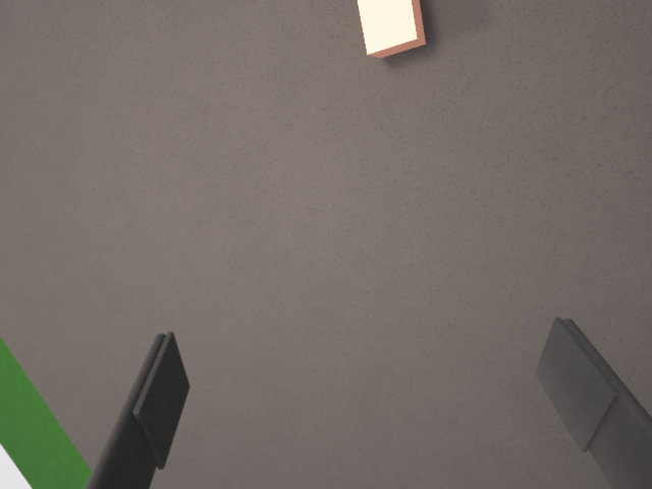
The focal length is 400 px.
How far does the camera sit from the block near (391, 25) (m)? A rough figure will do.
0.28
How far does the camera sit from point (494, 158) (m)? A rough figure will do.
0.32
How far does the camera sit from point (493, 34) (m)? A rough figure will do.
0.29
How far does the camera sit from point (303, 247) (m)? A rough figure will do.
0.42
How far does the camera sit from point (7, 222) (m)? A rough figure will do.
0.62
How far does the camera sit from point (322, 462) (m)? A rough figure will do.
0.52
